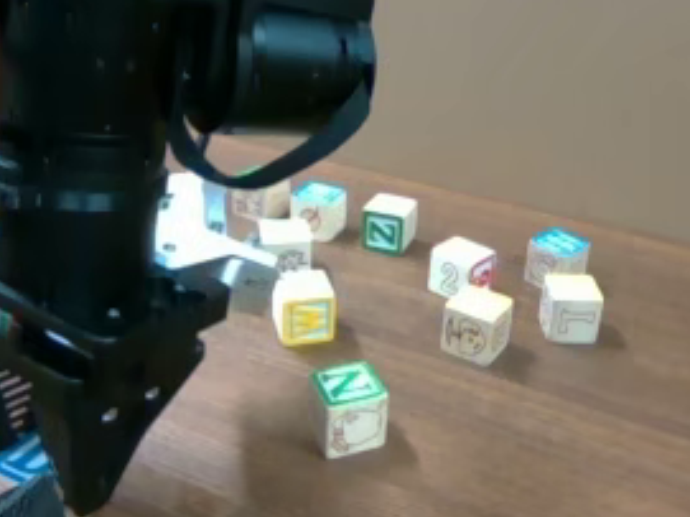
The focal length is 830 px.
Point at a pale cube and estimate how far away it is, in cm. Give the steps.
Position in the image: (350, 390)
Edge pixels: (348, 365), (353, 454)
Size in the image = sqrt((353 - 348)**2 + (454 - 365)**2) = 89 px
Physical size ~ 4.1 cm
Depth = focal length * physical size / size in the image = 830 * 4.1 / 89 = 38.2 cm
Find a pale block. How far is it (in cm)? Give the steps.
Position in the image: (479, 311)
Edge pixels: (469, 356), (485, 290)
Size in the image = sqrt((485 - 469)**2 + (356 - 290)**2) = 68 px
Physical size ~ 3.8 cm
Depth = focal length * physical size / size in the image = 830 * 3.8 / 68 = 46.4 cm
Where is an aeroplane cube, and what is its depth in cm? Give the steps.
Position in the image: (304, 291)
Edge pixels: (304, 271), (304, 345)
Size in the image = 345 - 271 = 74 px
Physical size ~ 4.1 cm
Depth = focal length * physical size / size in the image = 830 * 4.1 / 74 = 46.0 cm
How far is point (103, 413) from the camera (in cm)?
27.2
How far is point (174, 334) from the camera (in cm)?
28.8
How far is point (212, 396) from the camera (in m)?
0.411
